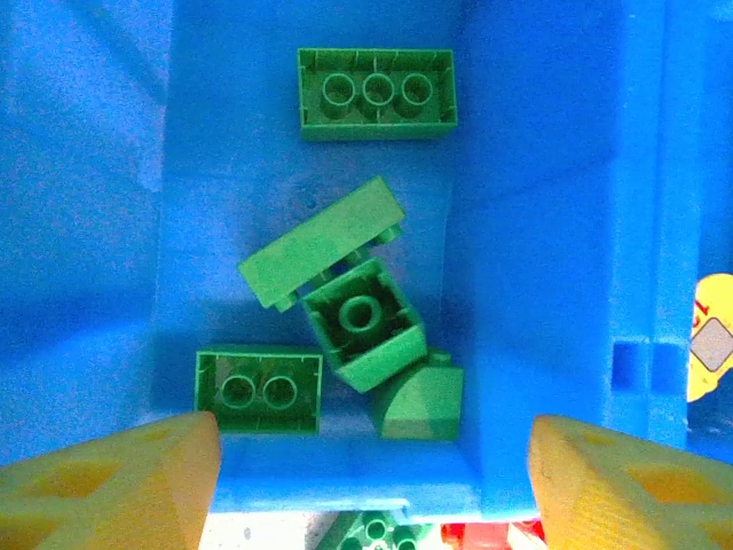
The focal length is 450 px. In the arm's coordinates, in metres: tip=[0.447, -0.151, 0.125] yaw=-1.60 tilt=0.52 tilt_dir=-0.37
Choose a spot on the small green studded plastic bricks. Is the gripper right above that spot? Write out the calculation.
Small green studded plastic bricks: at (355, 309)
Spot straight below the gripper: (338, 374)
Error right in the image ~ 0.007 m
Error up in the image ~ 0.022 m
Image right, in the arm's axes = (cos(yaw), sin(yaw)) = (cos(-1.60), sin(-1.60)) = (-0.029, -1.000)
Image up, in the arm's axes = (-sin(yaw), cos(yaw)) = (1.000, -0.029)
Move = error right * image right + error up * image up = 0.007 * (-0.029, -1.000) + 0.022 * (1.000, -0.029) = (0.022, -0.008) m
Target = tip + move = (0.447, -0.151) + (0.022, -0.008) = (0.469, -0.159) m
Length of the move = sqrt(0.022**2 + (-0.008)**2) = 0.023 m
Lined up (within 0.02 m)? 0.023 >= 0.02, so no
